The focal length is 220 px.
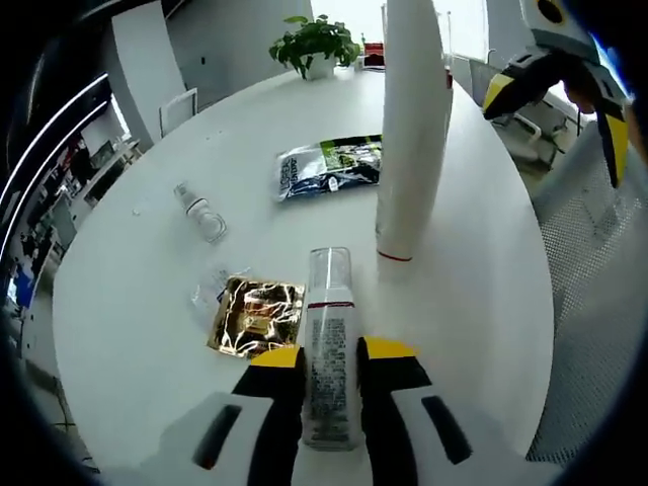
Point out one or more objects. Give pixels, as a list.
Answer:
- small clear bottle (201, 213)
- potted plant (316, 43)
- clear slim bottle (329, 334)

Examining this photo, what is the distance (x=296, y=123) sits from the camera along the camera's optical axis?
0.36 meters

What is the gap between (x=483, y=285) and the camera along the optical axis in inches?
5.20

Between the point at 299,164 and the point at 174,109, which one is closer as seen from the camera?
the point at 299,164

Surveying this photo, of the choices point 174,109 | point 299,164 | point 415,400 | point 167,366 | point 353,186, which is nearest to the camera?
point 415,400

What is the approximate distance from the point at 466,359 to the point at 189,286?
0.23 m

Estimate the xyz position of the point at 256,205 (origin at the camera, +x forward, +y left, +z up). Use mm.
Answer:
(221, 78, 40)

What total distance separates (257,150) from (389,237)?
11.21 inches

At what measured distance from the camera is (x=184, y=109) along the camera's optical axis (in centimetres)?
82.7

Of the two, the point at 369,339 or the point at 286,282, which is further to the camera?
the point at 286,282

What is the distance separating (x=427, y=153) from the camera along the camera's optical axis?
0.06 meters

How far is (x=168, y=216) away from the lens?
0.24 m

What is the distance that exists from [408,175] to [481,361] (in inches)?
5.14

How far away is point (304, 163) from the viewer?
0.821 feet

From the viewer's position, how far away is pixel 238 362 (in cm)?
12.3

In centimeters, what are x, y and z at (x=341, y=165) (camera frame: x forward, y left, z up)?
(23.6, -1.5, 8.9)

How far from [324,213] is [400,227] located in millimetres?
108

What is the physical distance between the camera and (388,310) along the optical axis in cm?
13.6
